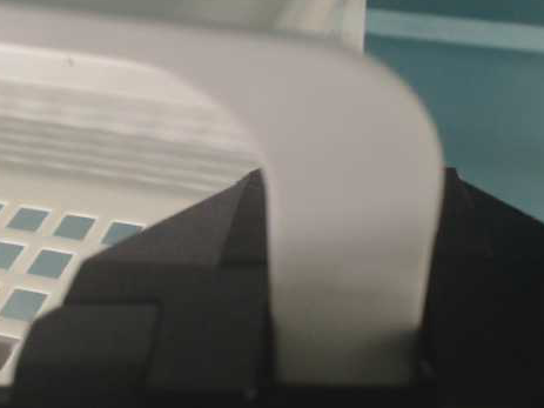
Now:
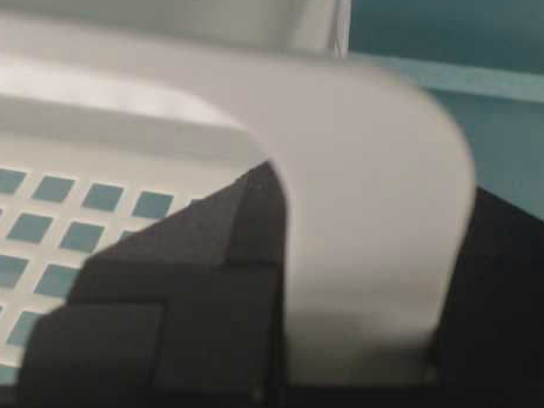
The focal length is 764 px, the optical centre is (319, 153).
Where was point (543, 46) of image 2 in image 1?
out of view
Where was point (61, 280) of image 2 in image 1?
hidden
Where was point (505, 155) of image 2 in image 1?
[540, 108]
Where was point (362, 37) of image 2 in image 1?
out of view
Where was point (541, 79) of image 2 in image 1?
out of view
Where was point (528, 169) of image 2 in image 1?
out of view
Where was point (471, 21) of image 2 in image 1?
out of view
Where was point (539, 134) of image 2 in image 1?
out of view
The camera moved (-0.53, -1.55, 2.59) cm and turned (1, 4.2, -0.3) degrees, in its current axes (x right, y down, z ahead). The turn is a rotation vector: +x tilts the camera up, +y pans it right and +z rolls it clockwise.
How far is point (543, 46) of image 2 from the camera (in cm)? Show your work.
Same point in image 1: out of view, so can't triangulate
Depth: about 30.4 cm
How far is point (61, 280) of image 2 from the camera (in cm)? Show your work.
Same point in image 1: hidden, so can't triangulate
Depth: about 44.0 cm
